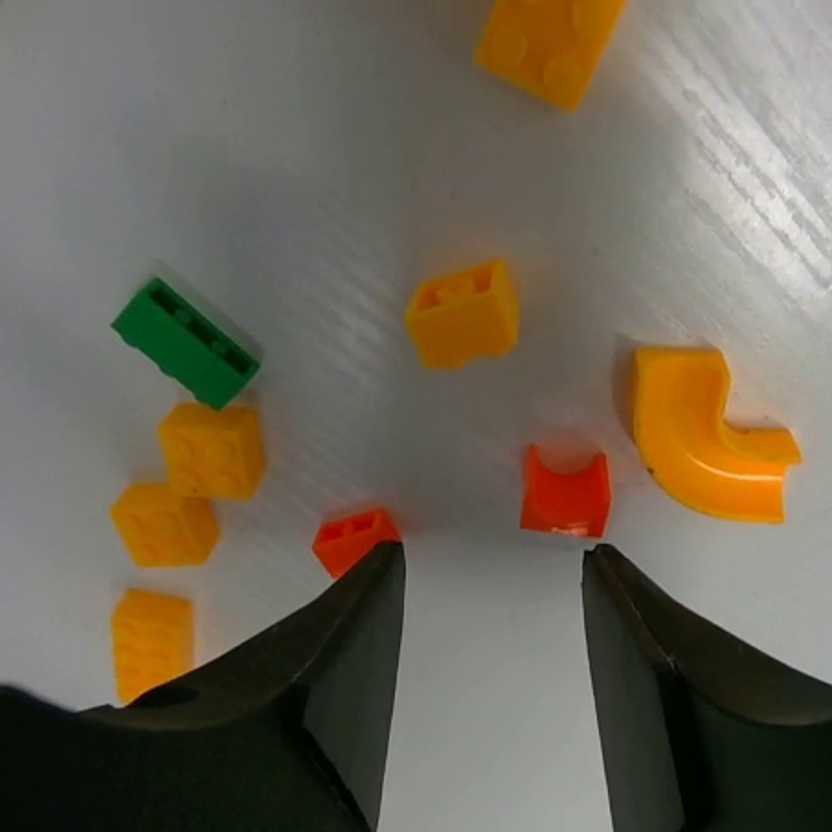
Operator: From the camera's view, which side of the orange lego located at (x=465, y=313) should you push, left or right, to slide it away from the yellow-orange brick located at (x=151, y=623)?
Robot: Left.
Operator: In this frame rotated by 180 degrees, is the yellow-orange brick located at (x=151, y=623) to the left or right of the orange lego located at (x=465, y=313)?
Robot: Right.
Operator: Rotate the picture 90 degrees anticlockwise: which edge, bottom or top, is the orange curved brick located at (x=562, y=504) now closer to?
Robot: Top.
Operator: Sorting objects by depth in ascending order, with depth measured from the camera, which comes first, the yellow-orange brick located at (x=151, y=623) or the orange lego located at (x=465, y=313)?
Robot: The orange lego.
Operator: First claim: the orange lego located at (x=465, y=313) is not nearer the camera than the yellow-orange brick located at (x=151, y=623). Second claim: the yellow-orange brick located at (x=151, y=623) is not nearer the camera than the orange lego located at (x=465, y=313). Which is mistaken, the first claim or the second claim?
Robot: The first claim.
